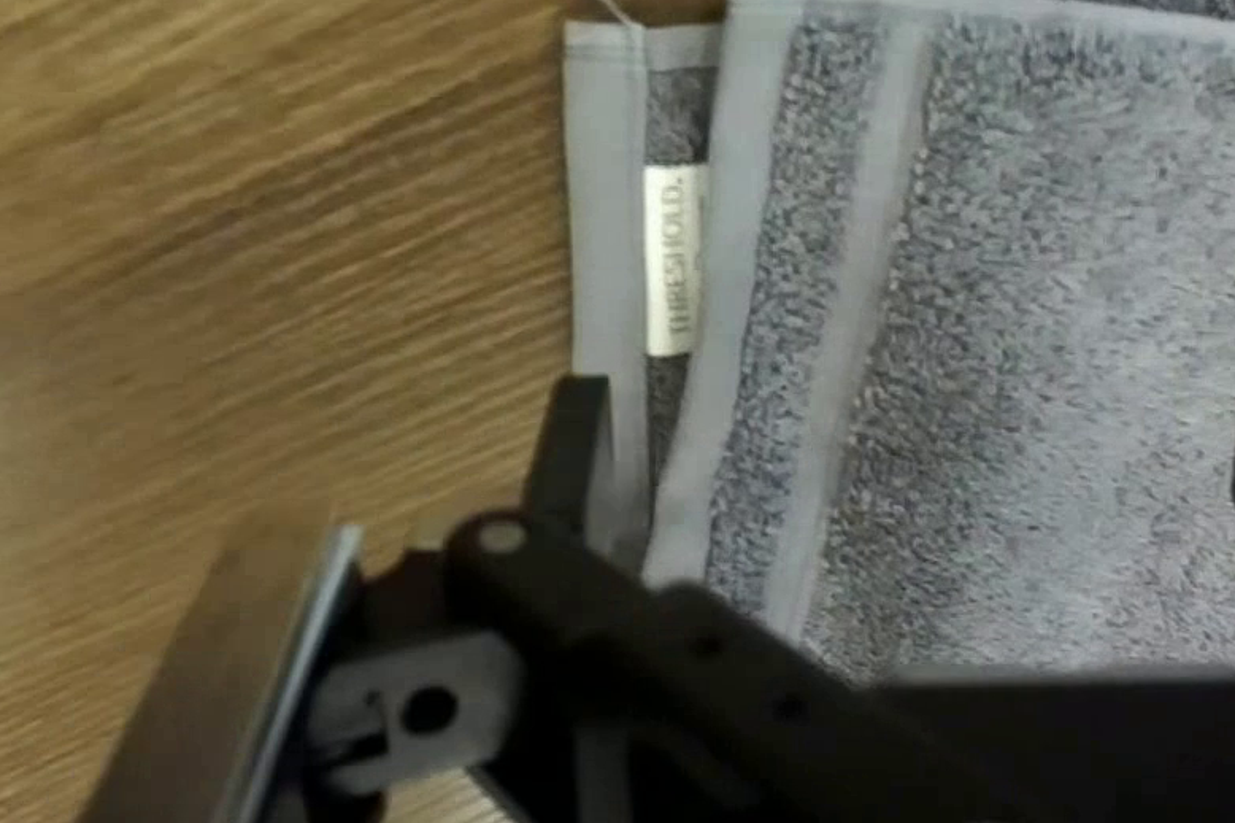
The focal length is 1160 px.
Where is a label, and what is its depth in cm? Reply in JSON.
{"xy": [675, 259], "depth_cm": 25.0}
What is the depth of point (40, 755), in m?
0.282
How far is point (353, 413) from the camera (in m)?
0.259
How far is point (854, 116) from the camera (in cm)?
23.7
